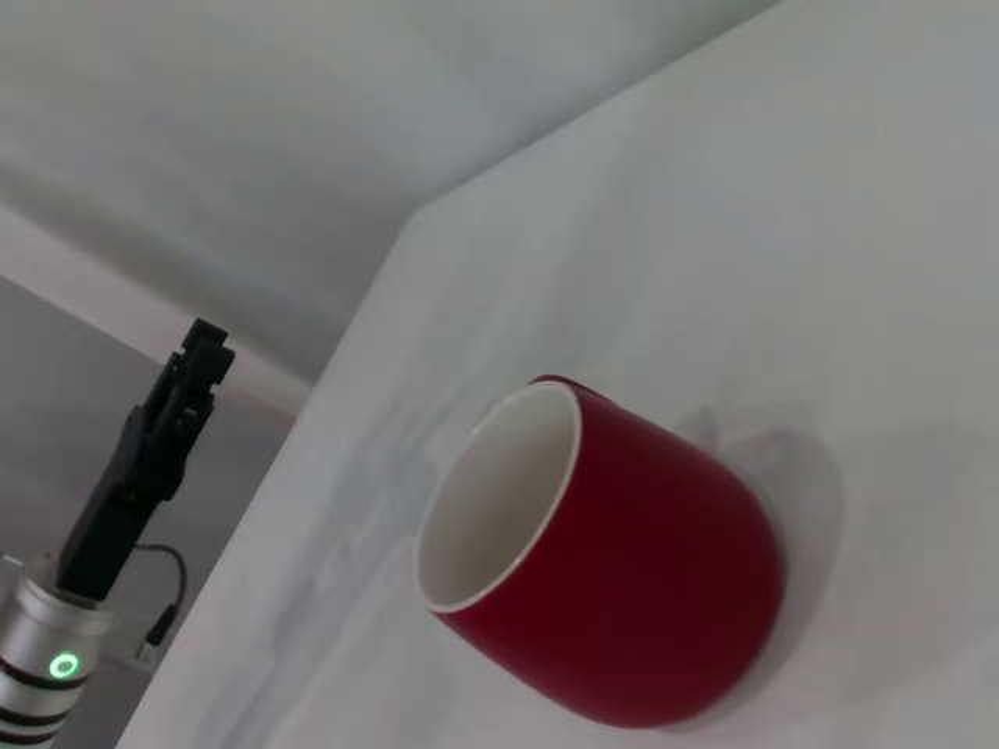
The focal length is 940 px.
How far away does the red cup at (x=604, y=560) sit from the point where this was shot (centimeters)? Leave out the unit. 26.1
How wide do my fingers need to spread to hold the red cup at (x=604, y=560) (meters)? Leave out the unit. 0.113
